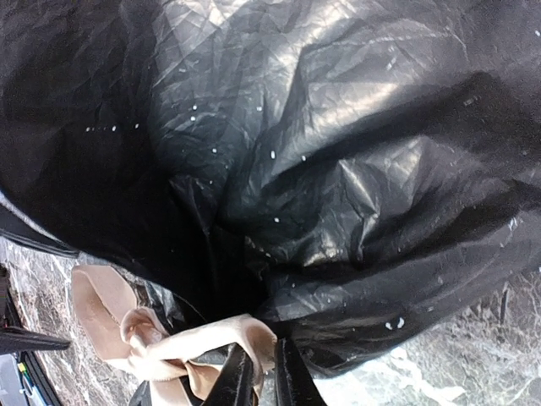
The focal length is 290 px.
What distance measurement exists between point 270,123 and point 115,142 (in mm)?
51

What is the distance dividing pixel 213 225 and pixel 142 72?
0.066m

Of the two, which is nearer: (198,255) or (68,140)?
(68,140)

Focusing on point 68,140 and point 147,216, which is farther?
point 147,216

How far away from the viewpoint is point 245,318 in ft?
0.290

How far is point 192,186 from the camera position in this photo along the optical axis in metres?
0.111

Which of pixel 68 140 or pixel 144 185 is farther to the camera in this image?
pixel 144 185

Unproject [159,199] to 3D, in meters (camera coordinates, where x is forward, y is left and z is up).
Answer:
(0.105, 0.039, 0.002)

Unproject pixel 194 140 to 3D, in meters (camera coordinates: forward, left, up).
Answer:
(0.099, 0.024, 0.022)

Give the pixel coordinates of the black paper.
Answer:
(321, 169)

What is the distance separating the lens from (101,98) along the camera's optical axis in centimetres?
7.6

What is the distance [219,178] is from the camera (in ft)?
0.356

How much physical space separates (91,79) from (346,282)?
112mm

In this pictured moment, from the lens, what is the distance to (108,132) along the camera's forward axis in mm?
82

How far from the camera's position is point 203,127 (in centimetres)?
9.5

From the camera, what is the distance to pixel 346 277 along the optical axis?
10.5 cm

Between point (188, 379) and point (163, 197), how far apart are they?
8.4 centimetres

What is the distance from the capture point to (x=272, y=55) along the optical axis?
75 millimetres
